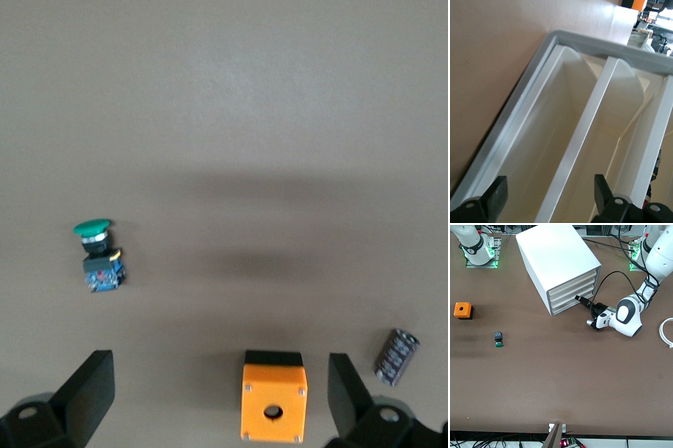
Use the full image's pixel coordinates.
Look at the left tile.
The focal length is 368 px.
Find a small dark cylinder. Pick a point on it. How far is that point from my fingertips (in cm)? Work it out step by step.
Where the fingertips would meet: at (224, 362), depth ≈ 16.4 cm
Small dark cylinder: at (397, 356), depth ≈ 43.4 cm
Forward = object depth - fingertip depth = 43.4 - 16.4 = 27.0 cm
Right of the fingertips ≈ 18.8 cm
Down from the fingertips ≈ 9.2 cm
Straight-line distance = √(forward² + right² + down²) = √(27.0² + 18.8² + 9.2²) = 34.2 cm
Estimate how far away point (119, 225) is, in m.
0.426
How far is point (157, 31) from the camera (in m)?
0.371
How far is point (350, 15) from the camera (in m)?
0.362
